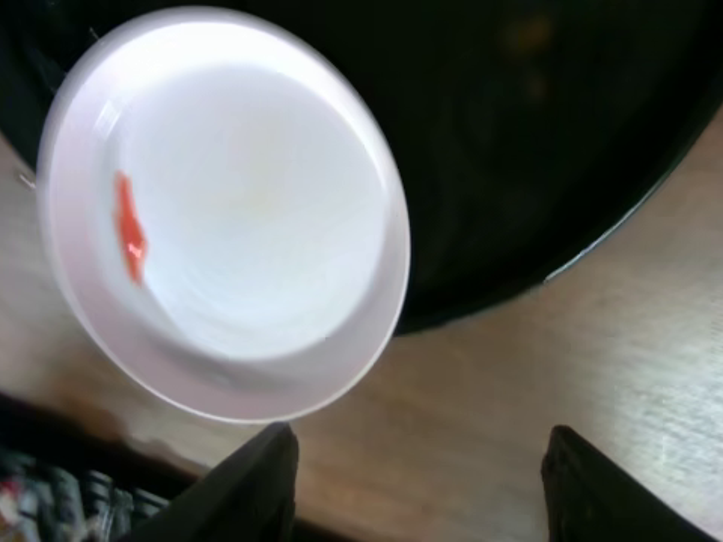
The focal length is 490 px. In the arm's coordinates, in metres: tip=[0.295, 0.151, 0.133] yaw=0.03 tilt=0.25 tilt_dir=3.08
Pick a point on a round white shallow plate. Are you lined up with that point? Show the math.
Round white shallow plate: pixel (205, 106)
Where the gripper would land: (498, 227)
Error right in the picture ≈ -0.140 m
Error up in the picture ≈ 0.050 m
Picture right, in the arm's axes = (cos(yaw), sin(yaw)) = (cos(0.03), sin(0.03)) = (1.000, 0.030)
Picture up, in the arm's axes = (-sin(yaw), cos(yaw)) = (-0.030, 1.000)
Move = error right * picture right + error up * picture up = -0.140 * (1.000, 0.030) + 0.050 * (-0.030, 1.000) = (-0.142, 0.046) m
New position = tip + move = (0.295, 0.151) + (-0.142, 0.046) = (0.153, 0.197) m
Distance to move = sqrt((-0.142)^2 + 0.046^2) = 0.149 m
Lined up (within 0.02 m)? 0.149 >= 0.02, so no
